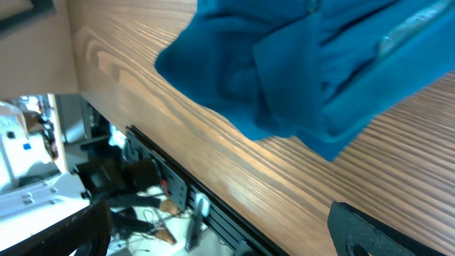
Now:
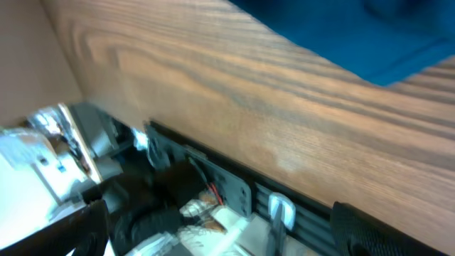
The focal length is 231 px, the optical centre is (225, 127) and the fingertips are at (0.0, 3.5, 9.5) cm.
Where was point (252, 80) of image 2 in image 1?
[200, 119]
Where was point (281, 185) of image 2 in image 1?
[205, 188]
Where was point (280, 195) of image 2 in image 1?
[203, 194]
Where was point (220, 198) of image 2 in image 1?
[167, 191]
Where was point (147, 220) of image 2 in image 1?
[115, 198]
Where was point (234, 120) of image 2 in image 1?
[187, 140]
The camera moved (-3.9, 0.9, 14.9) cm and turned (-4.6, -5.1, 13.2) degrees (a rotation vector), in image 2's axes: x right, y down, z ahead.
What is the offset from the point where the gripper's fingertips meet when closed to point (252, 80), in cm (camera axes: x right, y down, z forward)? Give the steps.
Same point in image 1: (200, 119)
Lens distortion: small
Corrected for the turn = (200, 119) rotated by (4.6, 5.1, -13.2) degrees = (217, 104)
Parallax in x = 217 - 252 = -35 px
Pixels from centre = 217 - 225 = -8 px
Depth = (focal length * move right - pixels from centre * move ahead) / parallax = (231 * (-3.9) - (-8) * 14.9) / (-35) = (-900.9 - (-119.2)) / (-35) = -781.7 / (-35) = 22.3 cm
Right of the camera = (x - centre x) * depth / focal length = (252 - 225) * 22.3 / 231 = 2.6 cm
Down from the camera = (y - centre y) * depth / focal length = (80 - 127) * 22.3 / 231 = -4.5 cm
Offset = (right, down, depth) - fingertips = (2.6, -4.5, 22.3) - (0.0, 3.5, 9.5) = (2.6, -8.0, 12.8) cm
Would closing now pinch that exact spot? no
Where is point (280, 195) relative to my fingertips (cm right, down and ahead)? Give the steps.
Same point in image 1: (203, 194)
Lens distortion: small
Corrected for the turn = (203, 194) rotated by (4.6, 5.1, -13.2) degrees = (237, 175)
Parallax in x = 237 - 280 = -43 px
Pixels from centre = 237 - 225 = 12 px
Depth = (focal length * move right - pixels from centre * move ahead) / parallax = (231 * (-3.9) - 12 * 14.9) / (-43) = (-900.9 - 178.8) / (-43) = -1079.7 / (-43) = 25.1 cm
Right of the camera = (x - centre x) * depth / focal length = (280 - 225) * 25.1 / 231 = 6.0 cm
Down from the camera = (y - centre y) * depth / focal length = (195 - 127) * 25.1 / 231 = 7.4 cm
Offset = (right, down, depth) - fingertips = (6.0, 7.4, 25.1) - (0.0, 3.5, 9.5) = (6.0, 3.9, 15.6) cm
Would closing now pinch that exact spot? no
